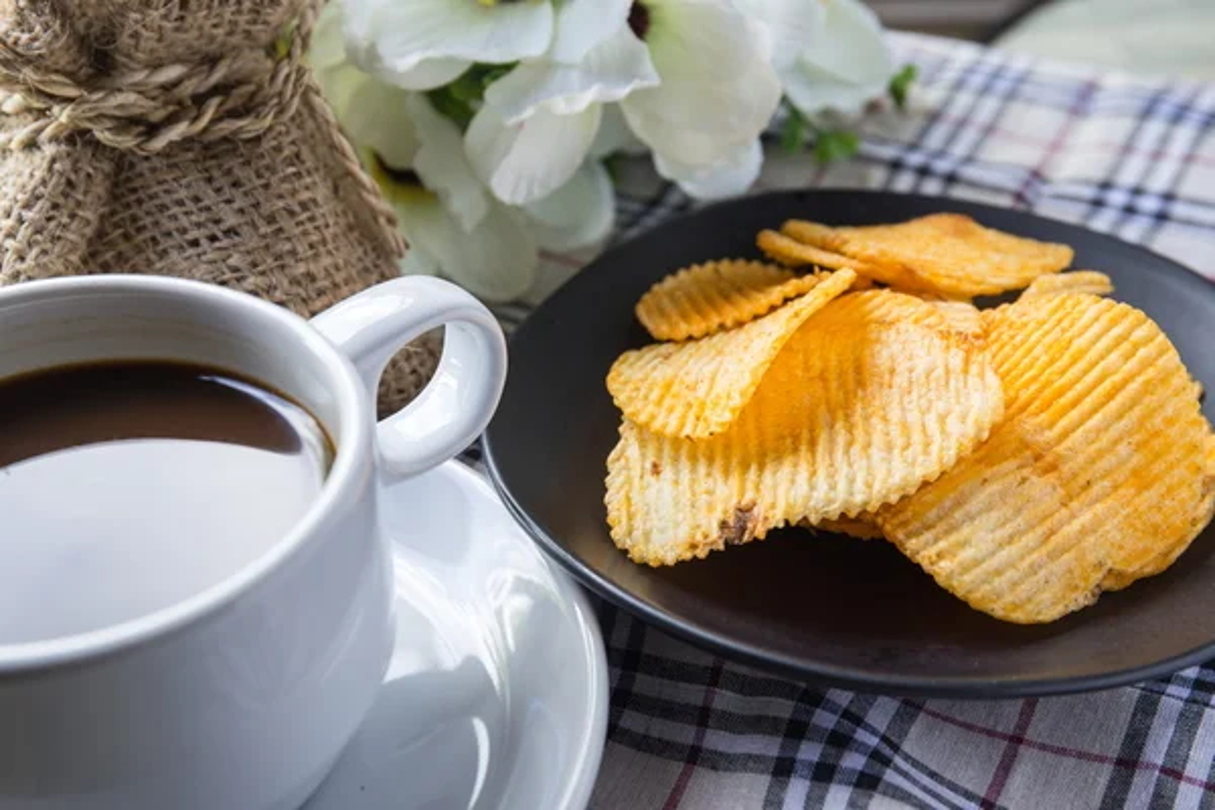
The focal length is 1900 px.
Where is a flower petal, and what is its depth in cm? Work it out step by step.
Location: (576, 79)
Opposite edges: (487, 102), (649, 59)
Size in the image = sqrt((649 - 487)^2 + (102 - 59)^2) = 168 px
True size ≈ 3.2 cm
Distance = focal length * true size / size in the image = 1900 * 3.2 / 168 = 36.2 cm
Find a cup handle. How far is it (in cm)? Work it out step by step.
Location: (452, 379)
Opposite edges: (389, 282), (458, 452)
Size in the image = sqrt((458 - 389)^2 + (452 - 282)^2) = 183 px
True size ≈ 2.7 cm
Distance = focal length * true size / size in the image = 1900 * 2.7 / 183 = 28.0 cm
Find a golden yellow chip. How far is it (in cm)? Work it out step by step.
Location: (813, 432)
Opposite edges: (614, 529), (983, 351)
Size in the image = sqrt((983 - 614)^2 + (529 - 351)^2) = 410 px
True size ≈ 6.8 cm
Distance = focal length * true size / size in the image = 1900 * 6.8 / 410 = 31.5 cm
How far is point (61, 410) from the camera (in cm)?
27.6
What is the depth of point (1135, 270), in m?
0.37
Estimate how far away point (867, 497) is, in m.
0.30
